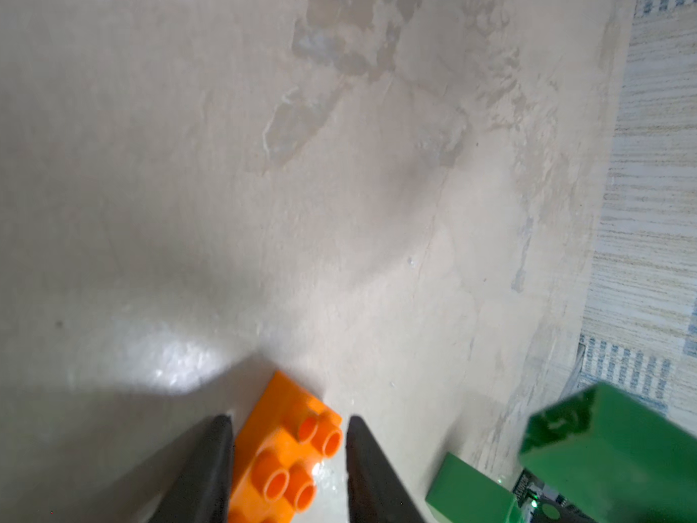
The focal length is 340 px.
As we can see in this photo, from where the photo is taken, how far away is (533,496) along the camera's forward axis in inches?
16.83

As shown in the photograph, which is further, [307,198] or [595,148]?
[595,148]

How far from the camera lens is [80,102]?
0.053 meters

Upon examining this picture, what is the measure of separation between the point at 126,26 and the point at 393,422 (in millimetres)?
167

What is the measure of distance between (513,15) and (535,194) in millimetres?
120

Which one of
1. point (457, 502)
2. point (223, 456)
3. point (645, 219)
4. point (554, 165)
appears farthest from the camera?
point (645, 219)

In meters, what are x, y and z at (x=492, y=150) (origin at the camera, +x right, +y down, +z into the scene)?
(0.078, -0.059, 0.202)

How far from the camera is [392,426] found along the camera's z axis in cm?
16.6

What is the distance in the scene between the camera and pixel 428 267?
0.165m

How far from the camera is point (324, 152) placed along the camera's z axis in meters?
0.102

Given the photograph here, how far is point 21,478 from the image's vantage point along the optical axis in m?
0.055

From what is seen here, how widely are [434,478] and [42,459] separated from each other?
209 millimetres

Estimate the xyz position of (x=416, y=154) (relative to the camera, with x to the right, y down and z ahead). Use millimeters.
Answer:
(26, -41, 142)

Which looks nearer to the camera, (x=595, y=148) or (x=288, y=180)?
(x=288, y=180)

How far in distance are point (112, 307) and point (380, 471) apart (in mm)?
66

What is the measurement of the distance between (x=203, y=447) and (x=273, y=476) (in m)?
0.021

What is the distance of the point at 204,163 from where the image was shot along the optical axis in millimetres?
73

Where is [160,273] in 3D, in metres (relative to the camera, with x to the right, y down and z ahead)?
(-0.042, 0.003, 0.069)

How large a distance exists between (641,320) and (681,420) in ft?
0.448

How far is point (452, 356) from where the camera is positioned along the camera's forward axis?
0.204 meters

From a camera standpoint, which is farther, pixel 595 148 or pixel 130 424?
pixel 595 148

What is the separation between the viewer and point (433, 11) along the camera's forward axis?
13.4 centimetres

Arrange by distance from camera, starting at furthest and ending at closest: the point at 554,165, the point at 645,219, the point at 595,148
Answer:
the point at 645,219, the point at 595,148, the point at 554,165
